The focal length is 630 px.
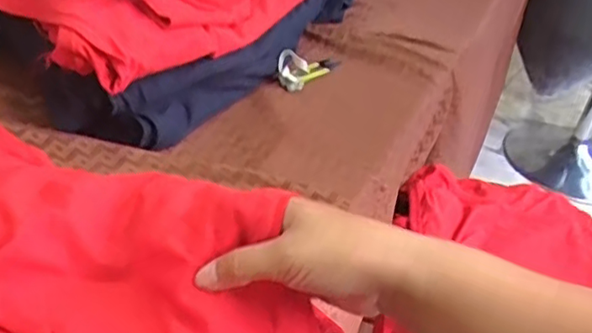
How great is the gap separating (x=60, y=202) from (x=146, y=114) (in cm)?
17.5

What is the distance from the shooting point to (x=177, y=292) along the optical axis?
35.8 cm

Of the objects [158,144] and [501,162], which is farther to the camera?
[501,162]

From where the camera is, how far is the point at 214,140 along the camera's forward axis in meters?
0.64

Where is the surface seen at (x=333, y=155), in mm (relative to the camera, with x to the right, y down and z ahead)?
(35, -11, 595)

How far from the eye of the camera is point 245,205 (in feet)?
1.20

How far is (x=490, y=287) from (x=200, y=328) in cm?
15.6

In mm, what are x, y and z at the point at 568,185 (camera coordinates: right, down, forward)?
(821, 57, 1891)

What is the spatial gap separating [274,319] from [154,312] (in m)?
0.07

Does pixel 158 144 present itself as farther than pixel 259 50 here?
No

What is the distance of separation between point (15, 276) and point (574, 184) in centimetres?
184.8

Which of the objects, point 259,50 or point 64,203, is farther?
point 259,50

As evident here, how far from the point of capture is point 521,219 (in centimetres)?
87.5

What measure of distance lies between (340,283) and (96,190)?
0.671ft

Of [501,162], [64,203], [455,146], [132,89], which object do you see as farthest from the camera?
[501,162]

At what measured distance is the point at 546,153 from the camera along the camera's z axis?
79.68 inches

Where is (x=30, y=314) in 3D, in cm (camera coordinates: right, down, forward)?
(-15.8, 8.8, 37.4)

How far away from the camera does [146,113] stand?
0.58 m

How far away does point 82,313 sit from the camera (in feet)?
1.22

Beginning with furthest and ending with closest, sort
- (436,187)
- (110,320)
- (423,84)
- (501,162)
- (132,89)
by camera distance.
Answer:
(501,162) > (436,187) > (423,84) > (132,89) > (110,320)

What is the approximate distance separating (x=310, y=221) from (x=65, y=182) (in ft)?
0.66

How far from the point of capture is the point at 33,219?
0.41 meters

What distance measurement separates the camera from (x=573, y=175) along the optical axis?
1.92m
